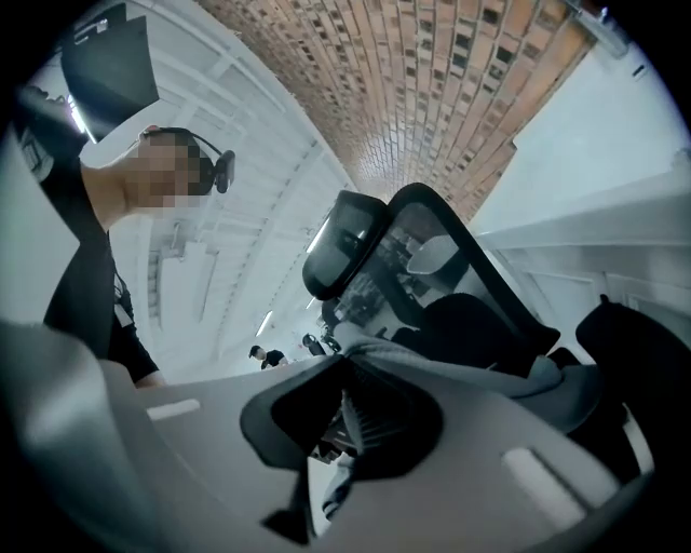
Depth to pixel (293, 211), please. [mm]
about 2429mm
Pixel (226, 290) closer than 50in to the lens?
nope
